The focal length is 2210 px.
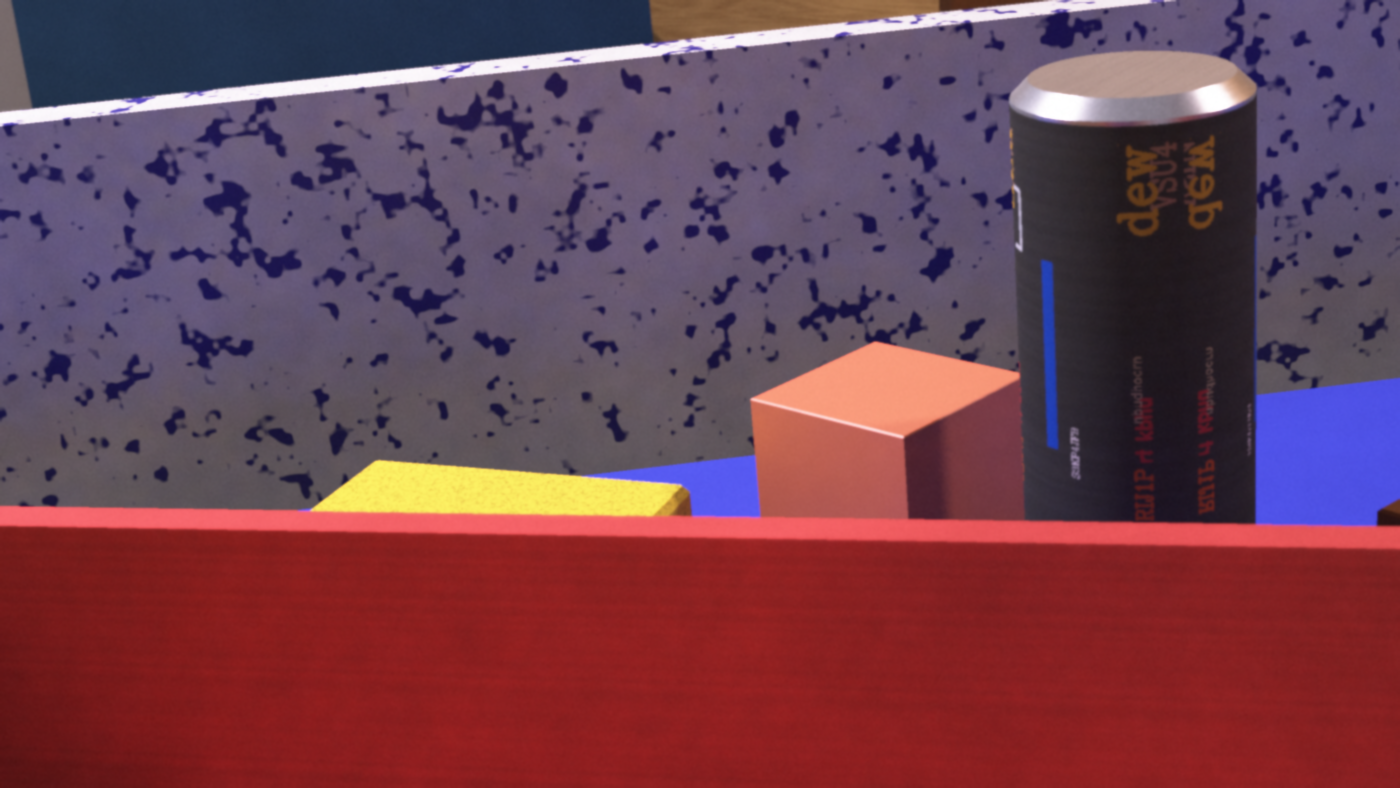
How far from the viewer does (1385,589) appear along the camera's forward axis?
38.7cm

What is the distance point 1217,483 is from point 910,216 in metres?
0.243

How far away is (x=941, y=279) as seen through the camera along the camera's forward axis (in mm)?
723

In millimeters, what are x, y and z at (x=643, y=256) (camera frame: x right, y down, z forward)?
(-18, -44, 710)

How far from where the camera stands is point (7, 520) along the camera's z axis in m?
0.451

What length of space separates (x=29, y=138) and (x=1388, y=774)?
1.495 feet

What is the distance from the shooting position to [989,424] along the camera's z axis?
0.545 m

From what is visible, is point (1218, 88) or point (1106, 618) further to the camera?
point (1218, 88)

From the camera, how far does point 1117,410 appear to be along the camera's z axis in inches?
18.93

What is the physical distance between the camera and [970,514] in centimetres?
54.7

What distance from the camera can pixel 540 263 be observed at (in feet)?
2.320

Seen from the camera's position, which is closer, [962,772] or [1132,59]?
[962,772]

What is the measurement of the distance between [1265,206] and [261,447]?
1.111ft

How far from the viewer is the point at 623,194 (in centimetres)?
70.2

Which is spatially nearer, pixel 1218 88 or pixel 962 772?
pixel 962 772

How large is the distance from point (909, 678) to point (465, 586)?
8.8 centimetres

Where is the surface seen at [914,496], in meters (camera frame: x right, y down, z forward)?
(0.051, 0.025, 0.528)

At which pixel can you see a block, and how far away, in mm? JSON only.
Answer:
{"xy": [891, 440], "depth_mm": 524}
